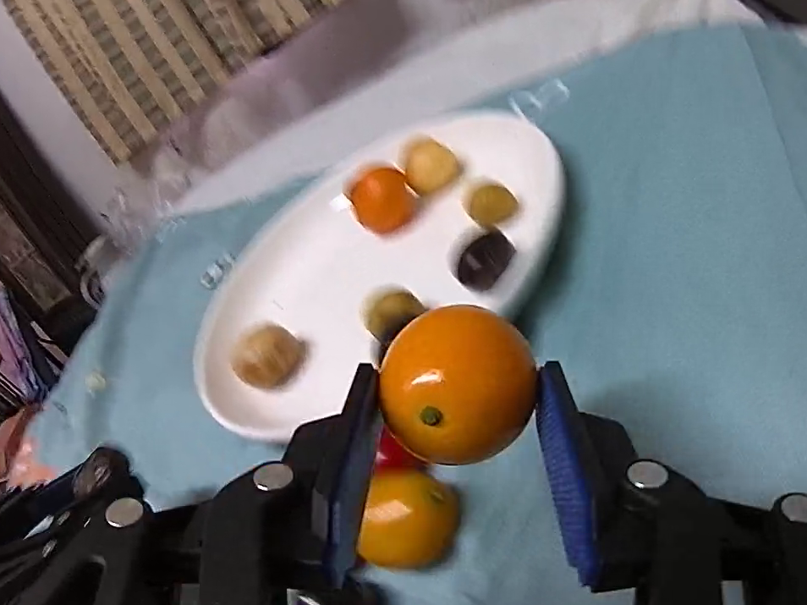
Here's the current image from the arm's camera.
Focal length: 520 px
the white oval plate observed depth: 37.0cm.
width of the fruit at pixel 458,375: 3.5cm.
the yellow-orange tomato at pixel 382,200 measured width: 4.0cm.
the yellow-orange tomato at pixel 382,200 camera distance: 33.4cm.
